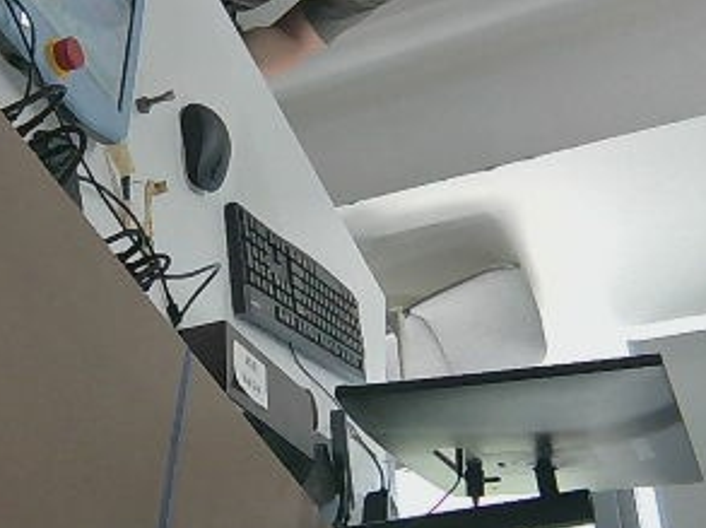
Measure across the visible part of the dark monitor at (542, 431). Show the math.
Physical size ≈ 31.4 cm
Edges: (384, 448), (681, 417)
Size in pixels = sqrt((681 - 384)^2 + (448 - 417)^2) = 299 px
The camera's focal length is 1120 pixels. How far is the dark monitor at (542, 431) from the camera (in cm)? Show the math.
Distance = focal length * physical size / size in pixels = 1120 * 31.4 / 299 = 117.6 cm
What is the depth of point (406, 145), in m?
2.563
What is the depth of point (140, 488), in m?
0.815
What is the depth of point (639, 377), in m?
1.050
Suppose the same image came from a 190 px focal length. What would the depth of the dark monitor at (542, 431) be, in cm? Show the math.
Distance = focal length * physical size / size in pixels = 190 * 31.4 / 299 = 20.0 cm
